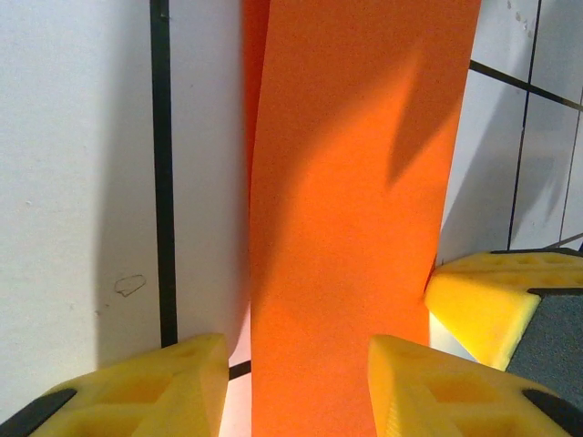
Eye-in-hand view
(1) The paper at pixel (346, 228) — depth?
Solution: 11.4 cm
(2) How far are the point at (145, 333) and the paper at pixel (346, 228) from each other?
Solution: 6.5 cm
(3) Of the point at (206, 230) and the point at (453, 159), which sits deeper in the scene?
Solution: The point at (453, 159)
(4) Distance from camera to the point at (315, 423): does it exceed 6 cm?
Solution: Yep
(5) Tell me the distance between the camera and the point at (145, 333).
Solution: 8.1 cm
(6) Find the distance between the point at (36, 386) and the camera.
Solution: 6.9 cm
(7) I'm trying to figure out if the point at (83, 208) or the point at (393, 50) is closer to the camera. Which?
Solution: The point at (83, 208)
